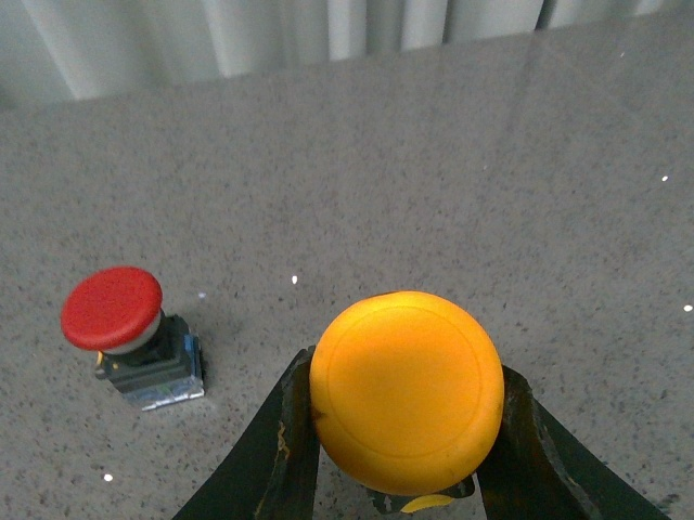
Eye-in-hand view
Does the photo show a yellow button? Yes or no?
yes
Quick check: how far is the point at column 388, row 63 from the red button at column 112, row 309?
around 0.39 m
